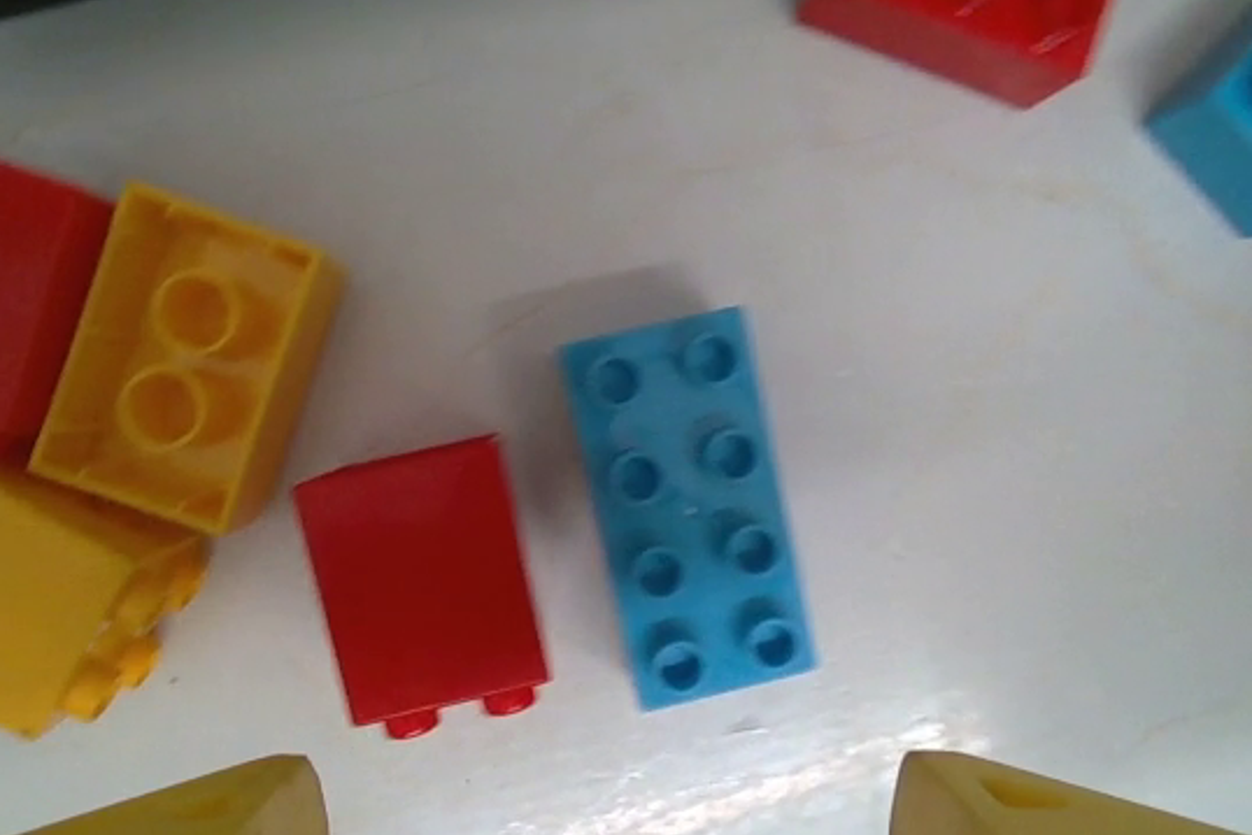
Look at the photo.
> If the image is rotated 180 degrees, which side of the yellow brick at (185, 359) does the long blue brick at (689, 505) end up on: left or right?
left
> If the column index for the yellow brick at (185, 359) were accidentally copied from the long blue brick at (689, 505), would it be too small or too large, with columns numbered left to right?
too large
